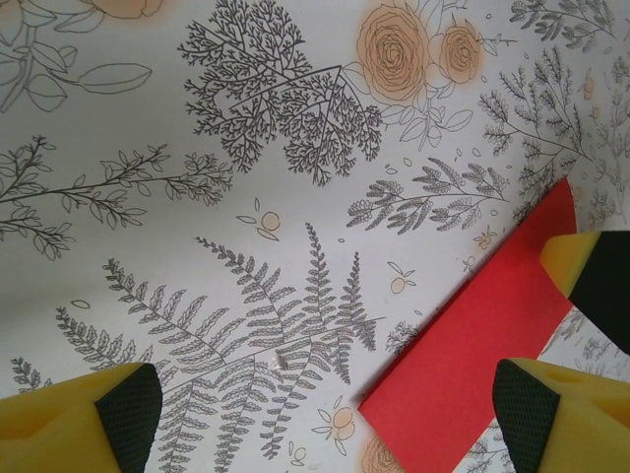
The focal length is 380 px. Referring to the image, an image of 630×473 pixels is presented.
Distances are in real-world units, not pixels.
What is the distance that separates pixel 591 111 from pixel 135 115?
273mm

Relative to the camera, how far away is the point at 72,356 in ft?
0.39

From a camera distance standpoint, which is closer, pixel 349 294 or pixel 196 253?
pixel 196 253

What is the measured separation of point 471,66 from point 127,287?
0.18 m

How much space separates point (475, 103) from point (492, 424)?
19.4 centimetres

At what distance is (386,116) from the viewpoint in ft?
0.55

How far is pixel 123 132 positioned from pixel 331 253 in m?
0.09

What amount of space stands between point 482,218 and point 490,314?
57 mm

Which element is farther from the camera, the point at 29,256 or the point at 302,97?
the point at 302,97

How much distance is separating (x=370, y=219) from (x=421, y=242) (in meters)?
0.03

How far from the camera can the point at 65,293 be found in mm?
116

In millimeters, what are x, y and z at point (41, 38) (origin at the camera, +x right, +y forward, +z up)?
(-77, 105, 55)

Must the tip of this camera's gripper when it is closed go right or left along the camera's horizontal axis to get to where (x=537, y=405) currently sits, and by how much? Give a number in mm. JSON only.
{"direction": "right", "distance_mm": 42}

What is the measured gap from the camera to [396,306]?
185mm

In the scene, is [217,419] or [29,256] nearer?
[29,256]

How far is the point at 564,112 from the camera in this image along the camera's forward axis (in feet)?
0.77

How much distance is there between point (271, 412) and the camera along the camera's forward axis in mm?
158

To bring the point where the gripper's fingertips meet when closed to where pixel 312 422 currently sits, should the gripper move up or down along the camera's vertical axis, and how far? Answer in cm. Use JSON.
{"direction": "down", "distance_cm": 4.8}

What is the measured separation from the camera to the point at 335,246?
0.535 feet

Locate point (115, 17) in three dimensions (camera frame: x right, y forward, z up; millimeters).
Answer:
(-60, 113, 65)

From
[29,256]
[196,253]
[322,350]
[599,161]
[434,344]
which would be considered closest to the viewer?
[29,256]

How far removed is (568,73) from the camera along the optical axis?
9.07 inches

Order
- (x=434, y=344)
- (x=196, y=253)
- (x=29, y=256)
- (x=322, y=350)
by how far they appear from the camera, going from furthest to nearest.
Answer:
(x=434, y=344), (x=322, y=350), (x=196, y=253), (x=29, y=256)

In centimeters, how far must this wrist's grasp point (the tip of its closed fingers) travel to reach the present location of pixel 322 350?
7.5

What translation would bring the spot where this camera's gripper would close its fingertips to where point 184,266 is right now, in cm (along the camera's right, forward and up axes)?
(-4.8, 3.9, 2.4)

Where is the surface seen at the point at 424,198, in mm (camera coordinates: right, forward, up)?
(51, 185, 19)

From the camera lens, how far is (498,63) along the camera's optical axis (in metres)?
0.20
